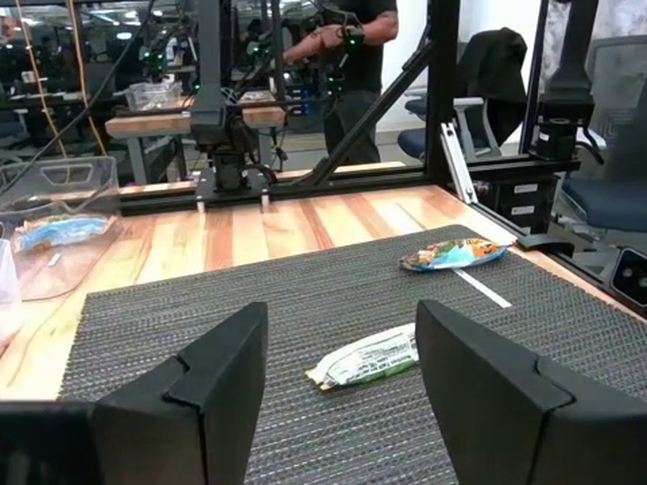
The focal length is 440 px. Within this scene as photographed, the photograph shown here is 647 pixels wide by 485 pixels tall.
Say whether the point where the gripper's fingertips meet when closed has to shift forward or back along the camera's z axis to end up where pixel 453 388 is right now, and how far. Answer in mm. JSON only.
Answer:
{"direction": "back", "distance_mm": 24}

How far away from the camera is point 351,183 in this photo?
769 millimetres

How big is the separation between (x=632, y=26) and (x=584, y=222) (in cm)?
119.6

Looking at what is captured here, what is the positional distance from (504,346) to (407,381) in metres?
0.273

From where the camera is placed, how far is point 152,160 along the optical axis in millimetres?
2114

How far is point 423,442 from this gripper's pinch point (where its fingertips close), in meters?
0.214

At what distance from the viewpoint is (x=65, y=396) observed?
327 mm

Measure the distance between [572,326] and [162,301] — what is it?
1.310 ft

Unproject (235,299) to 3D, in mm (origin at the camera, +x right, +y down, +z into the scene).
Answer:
(-94, 60, 457)

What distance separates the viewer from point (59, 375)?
1.150 ft

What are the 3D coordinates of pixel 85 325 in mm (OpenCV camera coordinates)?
(-235, 82, 418)

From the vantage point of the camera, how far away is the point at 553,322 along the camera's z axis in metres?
0.404

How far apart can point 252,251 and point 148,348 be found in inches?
8.30

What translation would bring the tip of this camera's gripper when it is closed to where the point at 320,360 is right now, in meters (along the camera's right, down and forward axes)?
(-0.009, 0.078, 0.253)

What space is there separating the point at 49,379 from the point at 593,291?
51.2 cm

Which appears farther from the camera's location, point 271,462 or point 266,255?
point 266,255

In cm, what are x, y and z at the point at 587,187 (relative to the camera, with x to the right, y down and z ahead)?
(110.3, -22.9, 186.5)

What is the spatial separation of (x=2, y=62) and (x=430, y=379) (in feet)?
14.400

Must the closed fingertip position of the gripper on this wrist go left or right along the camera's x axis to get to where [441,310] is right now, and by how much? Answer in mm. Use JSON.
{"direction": "right", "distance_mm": 21}

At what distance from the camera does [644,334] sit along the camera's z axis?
381mm

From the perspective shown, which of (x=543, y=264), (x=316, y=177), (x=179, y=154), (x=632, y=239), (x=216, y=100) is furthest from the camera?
(x=179, y=154)

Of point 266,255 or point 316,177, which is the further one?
point 316,177

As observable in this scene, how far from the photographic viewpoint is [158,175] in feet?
7.276

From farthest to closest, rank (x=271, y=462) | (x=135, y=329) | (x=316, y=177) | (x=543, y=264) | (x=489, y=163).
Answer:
(x=489, y=163) > (x=316, y=177) > (x=543, y=264) > (x=135, y=329) > (x=271, y=462)

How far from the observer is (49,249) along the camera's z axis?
47.4 centimetres

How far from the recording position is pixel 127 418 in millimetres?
40

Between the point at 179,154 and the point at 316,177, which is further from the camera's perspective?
the point at 179,154
